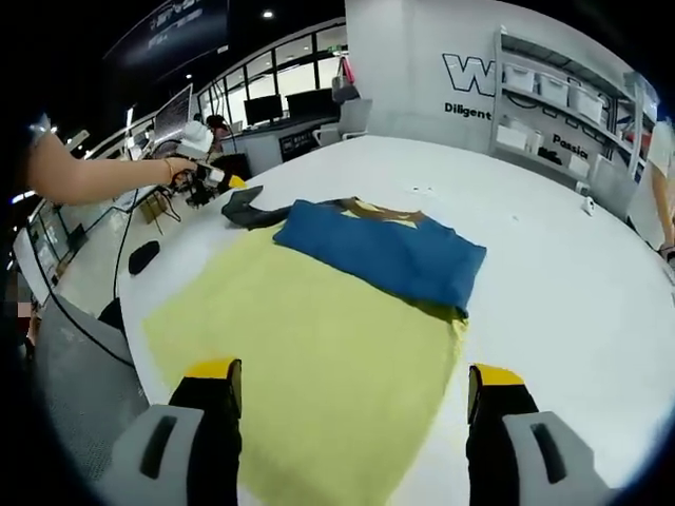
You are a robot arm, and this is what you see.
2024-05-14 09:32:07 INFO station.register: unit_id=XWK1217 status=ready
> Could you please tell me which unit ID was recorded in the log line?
The recorded unit ID is XWK1217.
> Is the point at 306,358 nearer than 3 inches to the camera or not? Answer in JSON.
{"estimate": false}
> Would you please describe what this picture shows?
Two gripper jaws with yellow tips reach over a white table on which a yellow-green cloth lies spread out with a blue garment on top, in a room with shelves, monitors and other people's arms in view.
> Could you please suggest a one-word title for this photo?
Folding
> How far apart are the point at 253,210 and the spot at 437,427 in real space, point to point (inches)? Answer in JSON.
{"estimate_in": 17.6}
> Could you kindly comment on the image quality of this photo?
The image is a little soft, with strong wide-angle distortion and dark corners.
